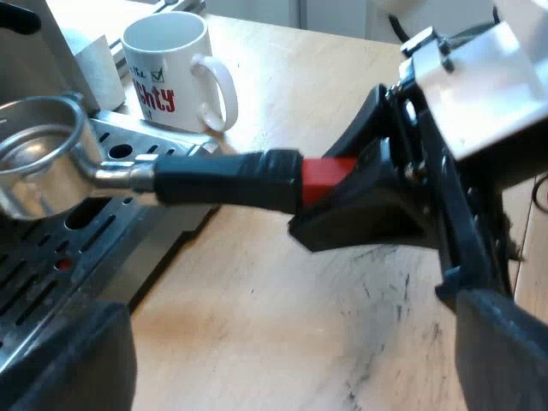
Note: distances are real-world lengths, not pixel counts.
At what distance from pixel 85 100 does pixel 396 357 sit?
0.334m

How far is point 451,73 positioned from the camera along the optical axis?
191mm

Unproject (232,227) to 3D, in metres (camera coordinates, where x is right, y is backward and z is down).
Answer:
(-0.041, -0.436, 0.007)

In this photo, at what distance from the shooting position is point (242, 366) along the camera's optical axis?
347mm

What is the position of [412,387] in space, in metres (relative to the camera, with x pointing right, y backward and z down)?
(0.083, -0.331, 0.107)

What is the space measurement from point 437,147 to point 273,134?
339 millimetres

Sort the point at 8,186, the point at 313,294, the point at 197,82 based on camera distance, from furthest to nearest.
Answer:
the point at 197,82 > the point at 313,294 > the point at 8,186

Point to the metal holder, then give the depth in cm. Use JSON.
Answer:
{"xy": [43, 158], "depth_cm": 22.7}

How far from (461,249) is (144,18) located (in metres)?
0.435

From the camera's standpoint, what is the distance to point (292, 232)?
25.5 cm

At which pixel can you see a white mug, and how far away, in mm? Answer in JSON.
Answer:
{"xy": [171, 68], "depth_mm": 469}

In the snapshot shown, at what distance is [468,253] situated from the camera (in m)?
0.173

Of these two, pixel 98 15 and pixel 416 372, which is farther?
pixel 98 15

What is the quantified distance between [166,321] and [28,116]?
0.175m

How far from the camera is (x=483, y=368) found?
107mm

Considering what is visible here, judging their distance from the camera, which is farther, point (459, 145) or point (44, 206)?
point (44, 206)

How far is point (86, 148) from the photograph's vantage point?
9.58 inches

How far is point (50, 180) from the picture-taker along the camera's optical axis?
23.3 cm

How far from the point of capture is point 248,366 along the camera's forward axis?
0.347 metres
